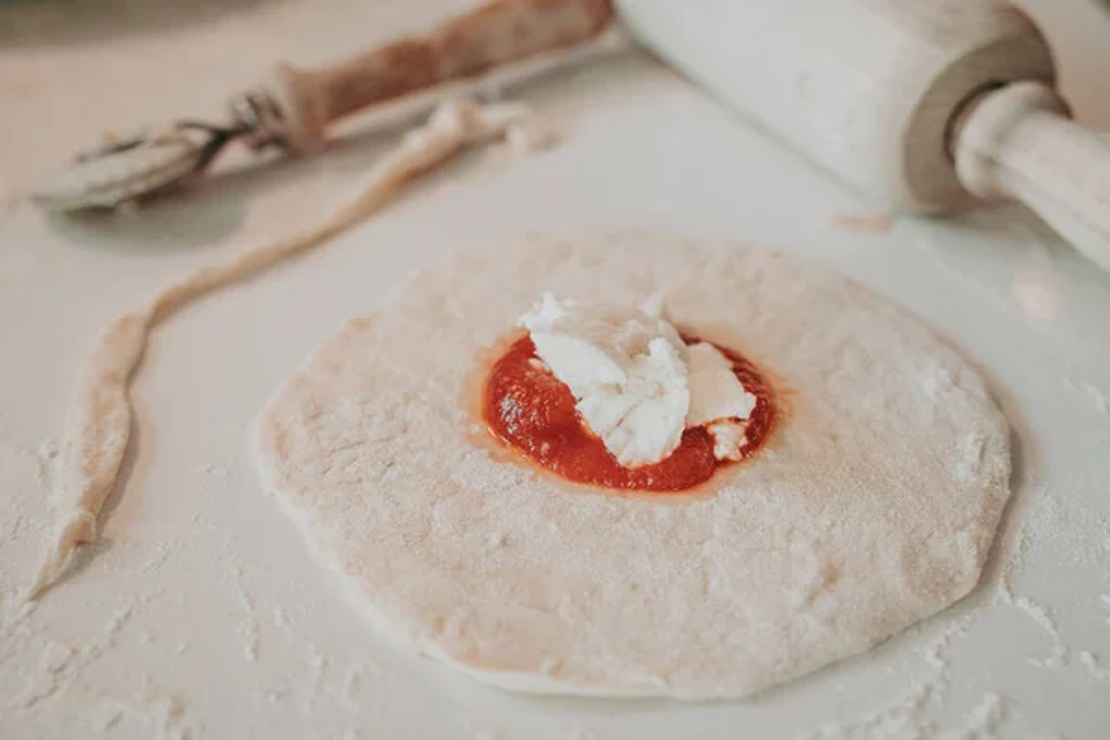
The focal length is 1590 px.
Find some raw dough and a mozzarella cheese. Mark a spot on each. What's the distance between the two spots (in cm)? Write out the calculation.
Raw dough: at (642, 563), depth ≈ 35.7 cm
Mozzarella cheese: at (639, 378), depth ≈ 37.4 cm
Difference in the image plane ≈ 4.2 cm
Depth difference = 37.4 − 35.7 = 1.7 cm
Total distance = √(difference in the image plane² + depth difference²) = √(4.2² + 1.7²) = 4.5 cm
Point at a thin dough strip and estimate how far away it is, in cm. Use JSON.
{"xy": [134, 330], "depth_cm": 42.8}
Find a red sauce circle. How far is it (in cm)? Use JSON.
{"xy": [579, 450], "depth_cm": 37.8}
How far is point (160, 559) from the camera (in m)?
0.366
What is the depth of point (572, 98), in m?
0.557
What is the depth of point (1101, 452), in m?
0.392
